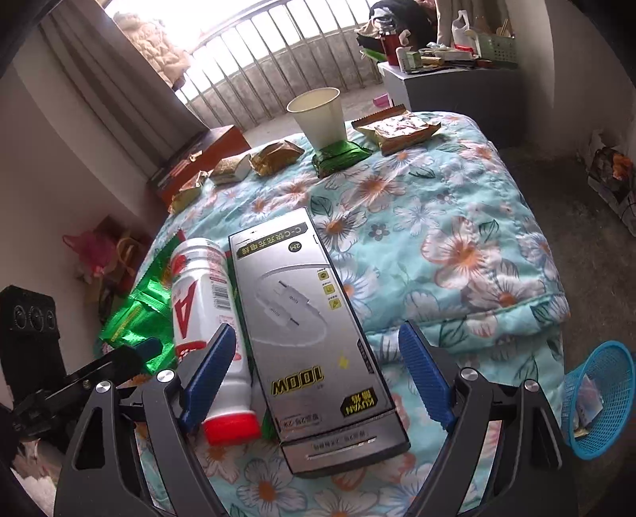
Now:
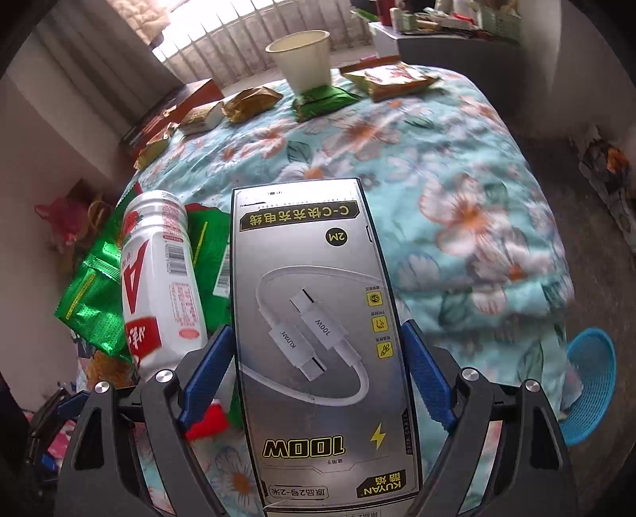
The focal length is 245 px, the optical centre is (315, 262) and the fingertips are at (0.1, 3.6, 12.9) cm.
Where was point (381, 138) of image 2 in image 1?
[390, 191]
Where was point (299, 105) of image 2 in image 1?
[318, 161]
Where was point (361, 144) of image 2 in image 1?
[373, 197]
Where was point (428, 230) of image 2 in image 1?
[428, 270]
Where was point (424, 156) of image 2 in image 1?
[426, 205]
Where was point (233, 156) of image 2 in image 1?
[263, 209]
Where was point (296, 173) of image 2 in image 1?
[319, 226]
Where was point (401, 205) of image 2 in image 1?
[406, 251]
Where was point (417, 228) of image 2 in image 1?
[419, 269]
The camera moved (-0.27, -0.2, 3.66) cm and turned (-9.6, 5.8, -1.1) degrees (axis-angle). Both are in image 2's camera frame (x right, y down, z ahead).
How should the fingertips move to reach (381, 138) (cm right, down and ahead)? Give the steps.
Match in image 1: (390, 191)
Lens distortion: too large to triangulate
Estimated depth ≈ 18.3 cm
Right of the camera ≈ 5.6 cm
Down from the camera ≈ -10.5 cm
Offset = (right, down, depth) - fingertips = (5.6, -10.5, 18.3) - (0.1, 3.6, 12.9) = (5.5, -14.1, 5.4) cm
If I closed now, would that point be between the fingertips? no
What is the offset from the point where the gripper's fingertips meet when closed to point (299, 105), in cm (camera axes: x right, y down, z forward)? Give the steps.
Match in image 1: (318, 161)
Lens distortion: too large to triangulate
Estimated depth ≈ 23.4 cm
Right of the camera ≈ -1.8 cm
Down from the camera ≈ -17.6 cm
Offset = (right, down, depth) - fingertips = (-1.8, -17.6, 23.4) - (0.1, 3.6, 12.9) = (-1.9, -21.2, 10.5) cm
If I closed now, would that point be between the fingertips? no
